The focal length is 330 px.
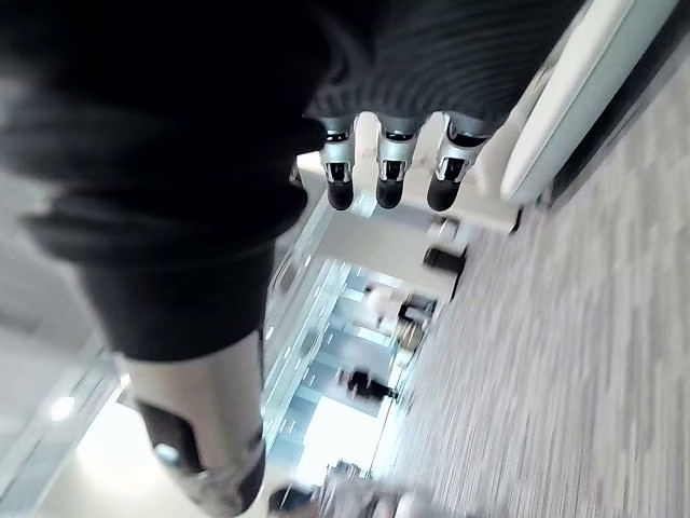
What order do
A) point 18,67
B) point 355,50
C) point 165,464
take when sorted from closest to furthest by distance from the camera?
point 18,67
point 355,50
point 165,464

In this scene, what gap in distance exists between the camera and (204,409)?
2.89 inches

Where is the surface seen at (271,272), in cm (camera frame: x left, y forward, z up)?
(1.4, 7.1, 0.0)

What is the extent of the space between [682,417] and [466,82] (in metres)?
0.255

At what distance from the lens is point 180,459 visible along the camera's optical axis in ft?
0.264

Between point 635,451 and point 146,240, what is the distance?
0.319 m

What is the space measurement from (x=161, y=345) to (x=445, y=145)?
0.125 m

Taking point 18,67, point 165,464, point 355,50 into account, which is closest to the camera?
point 18,67

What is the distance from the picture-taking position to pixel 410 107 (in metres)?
0.080

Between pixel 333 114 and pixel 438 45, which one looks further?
pixel 333 114

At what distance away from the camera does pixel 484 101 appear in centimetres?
7.8

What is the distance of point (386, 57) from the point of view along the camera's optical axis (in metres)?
0.066

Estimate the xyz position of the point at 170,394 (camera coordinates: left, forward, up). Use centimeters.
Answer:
(3.5, 6.9, -2.6)

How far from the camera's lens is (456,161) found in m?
0.141

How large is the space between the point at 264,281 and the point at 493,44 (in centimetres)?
6.5

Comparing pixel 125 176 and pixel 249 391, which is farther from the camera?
pixel 249 391

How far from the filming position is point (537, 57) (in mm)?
67

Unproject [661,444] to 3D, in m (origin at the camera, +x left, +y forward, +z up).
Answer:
(-0.207, 0.203, -0.110)

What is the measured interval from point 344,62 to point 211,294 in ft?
0.165

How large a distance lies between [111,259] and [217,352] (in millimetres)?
27

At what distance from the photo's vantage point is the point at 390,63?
67 mm

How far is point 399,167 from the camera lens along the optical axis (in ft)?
0.524
